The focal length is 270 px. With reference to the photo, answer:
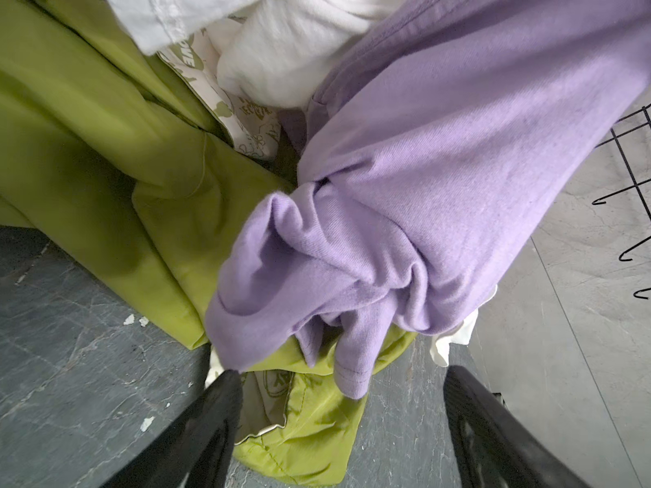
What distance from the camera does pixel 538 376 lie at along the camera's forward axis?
54.7 centimetres

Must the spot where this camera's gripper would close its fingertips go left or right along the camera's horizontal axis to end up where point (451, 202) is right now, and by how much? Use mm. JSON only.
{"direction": "right", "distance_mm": 39}

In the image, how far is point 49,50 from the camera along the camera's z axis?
4.98 inches

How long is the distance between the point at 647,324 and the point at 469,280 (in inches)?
23.26

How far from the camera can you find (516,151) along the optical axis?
0.09 metres

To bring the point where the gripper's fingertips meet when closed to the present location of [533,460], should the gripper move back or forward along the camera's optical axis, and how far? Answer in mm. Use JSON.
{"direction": "back", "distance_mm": 44}

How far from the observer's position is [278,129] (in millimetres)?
241

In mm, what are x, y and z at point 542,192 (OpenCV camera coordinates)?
(82, -18, 97)

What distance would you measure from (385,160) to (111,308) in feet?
0.56

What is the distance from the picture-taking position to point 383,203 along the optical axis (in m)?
0.10

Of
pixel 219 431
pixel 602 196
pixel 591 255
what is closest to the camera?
pixel 219 431

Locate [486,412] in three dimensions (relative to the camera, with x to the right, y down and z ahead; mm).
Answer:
(41, 40, 68)

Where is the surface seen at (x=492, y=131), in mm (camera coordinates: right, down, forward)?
(60, -38, 93)

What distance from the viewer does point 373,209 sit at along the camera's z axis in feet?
0.32

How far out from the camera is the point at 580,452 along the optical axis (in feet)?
1.78

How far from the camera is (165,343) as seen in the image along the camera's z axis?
0.590ft

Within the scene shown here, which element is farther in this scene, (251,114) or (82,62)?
(251,114)

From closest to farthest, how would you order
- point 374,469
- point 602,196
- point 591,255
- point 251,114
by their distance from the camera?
1. point 251,114
2. point 374,469
3. point 602,196
4. point 591,255

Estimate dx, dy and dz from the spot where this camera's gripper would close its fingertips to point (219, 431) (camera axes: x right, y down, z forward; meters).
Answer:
(-0.036, 0.002, -0.014)

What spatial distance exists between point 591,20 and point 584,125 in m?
0.03

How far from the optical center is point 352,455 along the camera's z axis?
25.2 cm

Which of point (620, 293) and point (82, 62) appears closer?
point (82, 62)

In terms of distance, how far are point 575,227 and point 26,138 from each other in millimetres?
642

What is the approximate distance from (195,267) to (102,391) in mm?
72

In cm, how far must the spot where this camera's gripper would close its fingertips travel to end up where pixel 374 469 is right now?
23.4

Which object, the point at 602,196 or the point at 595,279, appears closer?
the point at 602,196
